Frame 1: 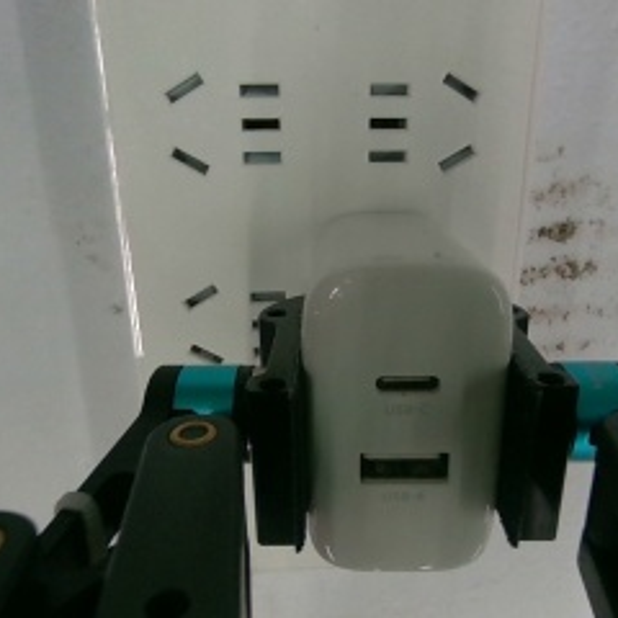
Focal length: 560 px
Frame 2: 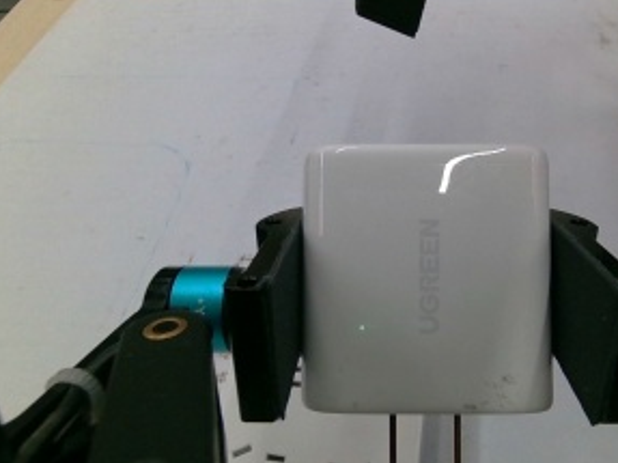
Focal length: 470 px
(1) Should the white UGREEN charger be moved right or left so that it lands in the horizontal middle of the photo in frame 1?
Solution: Left
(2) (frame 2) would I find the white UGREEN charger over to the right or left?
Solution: Right
